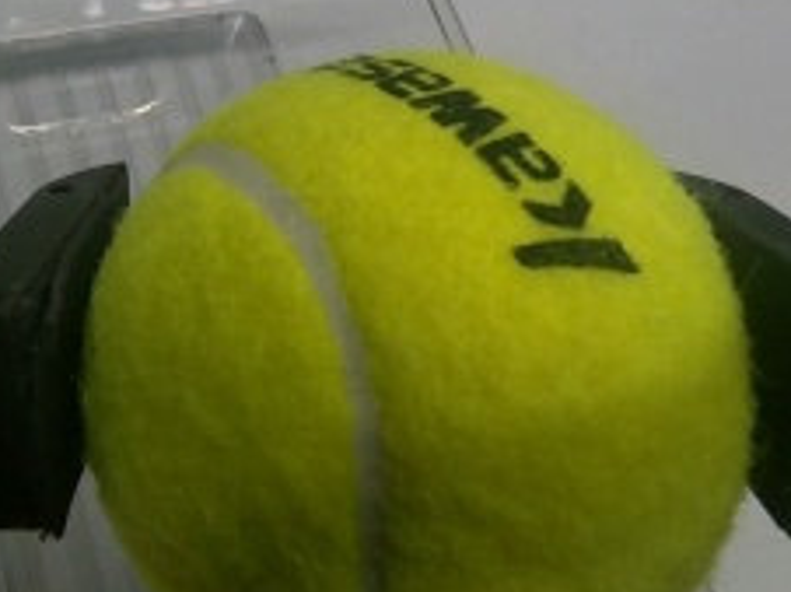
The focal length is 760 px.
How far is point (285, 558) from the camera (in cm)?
6.3
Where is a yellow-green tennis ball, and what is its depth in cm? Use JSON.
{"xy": [414, 390], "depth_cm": 5.7}
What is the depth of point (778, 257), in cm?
8.0
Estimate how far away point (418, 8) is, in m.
0.232
